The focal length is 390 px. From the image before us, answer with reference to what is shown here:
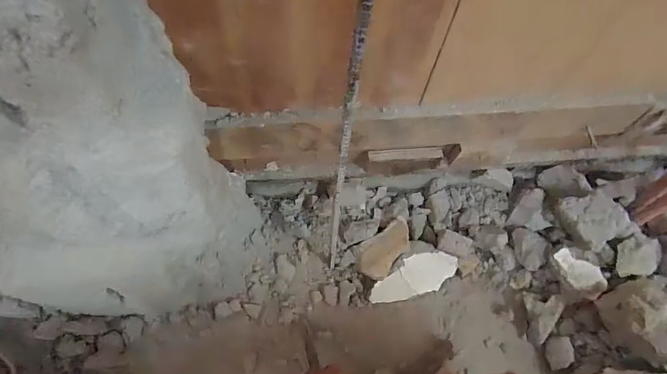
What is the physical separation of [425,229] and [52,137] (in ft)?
2.073

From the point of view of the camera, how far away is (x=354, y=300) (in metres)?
0.702

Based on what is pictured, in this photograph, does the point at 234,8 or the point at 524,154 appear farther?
the point at 524,154

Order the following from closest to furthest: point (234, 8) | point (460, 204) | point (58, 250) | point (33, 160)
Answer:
1. point (33, 160)
2. point (234, 8)
3. point (58, 250)
4. point (460, 204)

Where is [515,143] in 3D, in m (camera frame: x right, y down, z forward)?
(0.302, -0.072, 0.652)

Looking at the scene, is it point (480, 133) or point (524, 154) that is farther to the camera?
point (524, 154)

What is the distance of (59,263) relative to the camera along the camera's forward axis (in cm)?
49.0

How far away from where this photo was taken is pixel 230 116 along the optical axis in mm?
528

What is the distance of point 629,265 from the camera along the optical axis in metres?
0.697

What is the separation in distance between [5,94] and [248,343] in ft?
1.737

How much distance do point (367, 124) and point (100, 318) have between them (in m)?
0.535

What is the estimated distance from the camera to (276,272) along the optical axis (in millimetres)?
705

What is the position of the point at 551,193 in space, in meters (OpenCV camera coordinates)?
(0.412, 0.012, 0.742)

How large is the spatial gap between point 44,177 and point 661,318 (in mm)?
821

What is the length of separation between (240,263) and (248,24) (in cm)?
42.2

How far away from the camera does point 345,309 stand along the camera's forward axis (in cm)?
69.7

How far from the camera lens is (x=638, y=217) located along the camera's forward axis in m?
0.709

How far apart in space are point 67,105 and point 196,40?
0.182m

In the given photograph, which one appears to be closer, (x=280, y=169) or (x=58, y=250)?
(x=58, y=250)

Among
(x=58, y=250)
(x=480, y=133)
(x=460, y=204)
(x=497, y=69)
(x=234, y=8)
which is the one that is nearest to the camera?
(x=234, y=8)

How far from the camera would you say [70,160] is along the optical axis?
0.312 metres

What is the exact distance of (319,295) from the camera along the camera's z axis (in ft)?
2.300

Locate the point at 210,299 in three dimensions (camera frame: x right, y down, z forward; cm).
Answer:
(-20.6, 18.8, 65.9)
